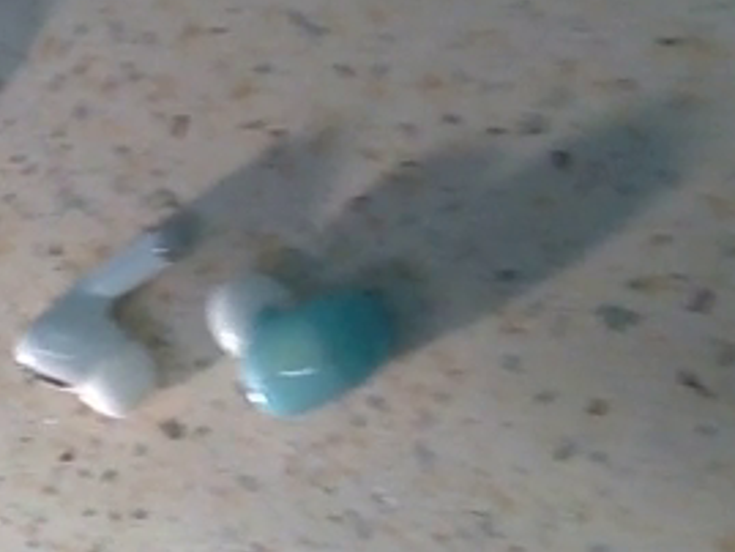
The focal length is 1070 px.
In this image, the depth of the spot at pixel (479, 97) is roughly 15 centimetres.
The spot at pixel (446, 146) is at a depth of 15 centimetres.
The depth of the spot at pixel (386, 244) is 15 centimetres.
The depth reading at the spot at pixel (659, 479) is 14 centimetres.
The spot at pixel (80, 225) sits 18 centimetres from the camera.
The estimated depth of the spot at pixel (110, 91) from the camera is 17 centimetres.
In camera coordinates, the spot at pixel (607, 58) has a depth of 14 centimetres.
